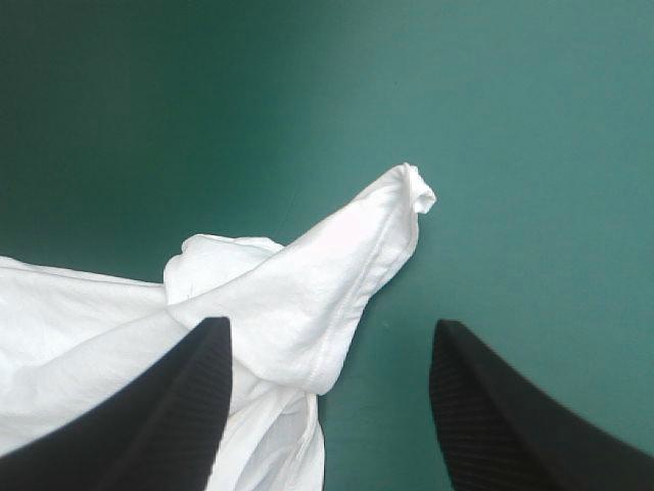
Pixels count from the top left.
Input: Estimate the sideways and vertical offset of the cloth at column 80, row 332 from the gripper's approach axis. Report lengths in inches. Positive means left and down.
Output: (+7.5, +5.7)
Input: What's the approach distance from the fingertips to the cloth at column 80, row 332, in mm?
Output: 233
